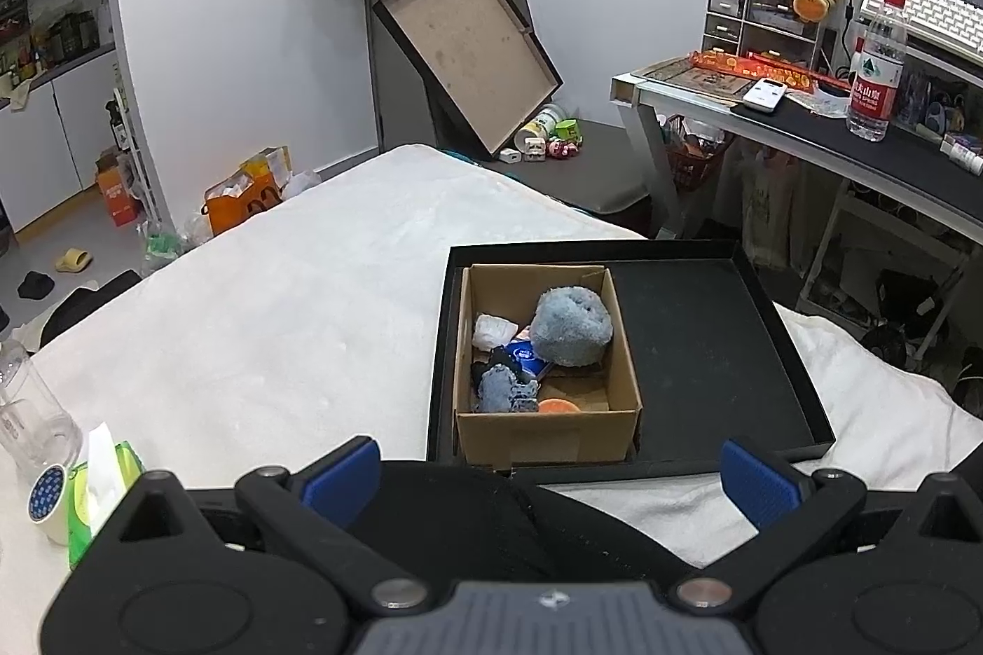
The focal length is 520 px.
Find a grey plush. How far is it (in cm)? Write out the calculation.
Pixel: (572, 327)
Edge pixels: (535, 315), (611, 338)
Size in the image = sqrt((611 - 535)^2 + (338 - 315)^2) = 79 px
Actual size ≈ 7.8 cm
Distance = focal length * actual size / size in the image = 520 * 7.8 / 79 = 51.3 cm
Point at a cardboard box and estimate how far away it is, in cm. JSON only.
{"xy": [599, 431], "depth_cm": 42.0}
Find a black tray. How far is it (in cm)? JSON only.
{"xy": [719, 368], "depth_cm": 57.9}
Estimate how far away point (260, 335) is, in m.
0.60
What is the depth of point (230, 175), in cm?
148.3
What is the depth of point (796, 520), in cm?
7.4
